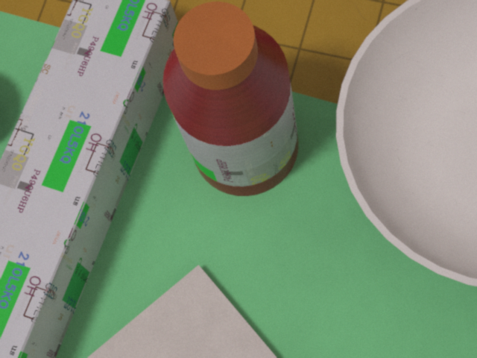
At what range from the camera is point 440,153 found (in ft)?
1.411

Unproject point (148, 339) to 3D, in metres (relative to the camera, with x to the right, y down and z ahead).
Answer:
(-0.040, 0.071, 0.415)

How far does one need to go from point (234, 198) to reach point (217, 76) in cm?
10.9

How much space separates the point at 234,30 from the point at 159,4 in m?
0.095

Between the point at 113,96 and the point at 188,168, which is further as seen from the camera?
the point at 188,168

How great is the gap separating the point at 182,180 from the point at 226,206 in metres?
0.025

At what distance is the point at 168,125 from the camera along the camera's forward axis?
454mm

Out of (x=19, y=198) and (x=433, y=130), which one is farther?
(x=433, y=130)

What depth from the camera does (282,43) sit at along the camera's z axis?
0.464 m

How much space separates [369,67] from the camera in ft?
1.375

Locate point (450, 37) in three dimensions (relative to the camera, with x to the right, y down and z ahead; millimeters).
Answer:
(98, -65, 434)

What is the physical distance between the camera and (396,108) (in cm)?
43.2

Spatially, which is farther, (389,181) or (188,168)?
(188,168)

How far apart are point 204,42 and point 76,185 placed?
0.099 metres

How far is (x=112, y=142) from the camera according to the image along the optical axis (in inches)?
16.21

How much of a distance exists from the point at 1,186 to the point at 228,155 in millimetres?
102

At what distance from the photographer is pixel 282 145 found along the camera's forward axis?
1.320 ft

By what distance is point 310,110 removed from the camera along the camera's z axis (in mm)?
449

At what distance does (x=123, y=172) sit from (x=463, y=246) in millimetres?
158

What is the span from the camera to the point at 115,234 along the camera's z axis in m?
0.439

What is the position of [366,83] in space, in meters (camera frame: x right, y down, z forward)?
(0.057, -0.043, 0.420)
